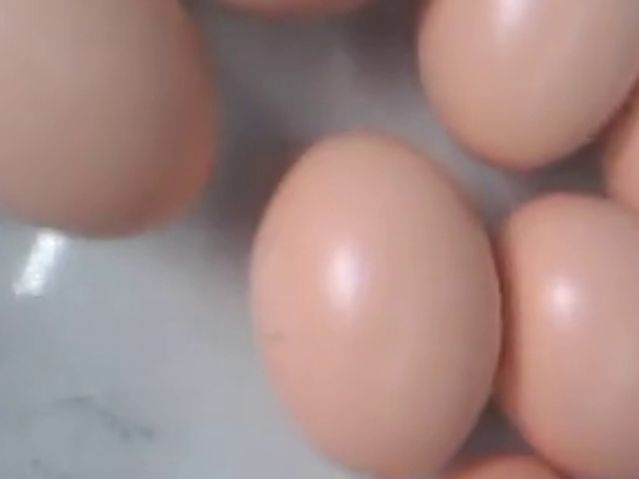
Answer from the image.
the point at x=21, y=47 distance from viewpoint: 14.7 cm
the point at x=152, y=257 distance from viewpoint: 20.4 cm
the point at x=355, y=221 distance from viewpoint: 16.9 cm
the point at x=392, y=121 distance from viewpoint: 21.8 cm
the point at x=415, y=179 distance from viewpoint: 17.2 cm
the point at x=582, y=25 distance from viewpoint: 17.7 cm
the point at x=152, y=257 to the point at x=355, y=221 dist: 5.0 cm
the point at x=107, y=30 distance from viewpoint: 15.0 cm
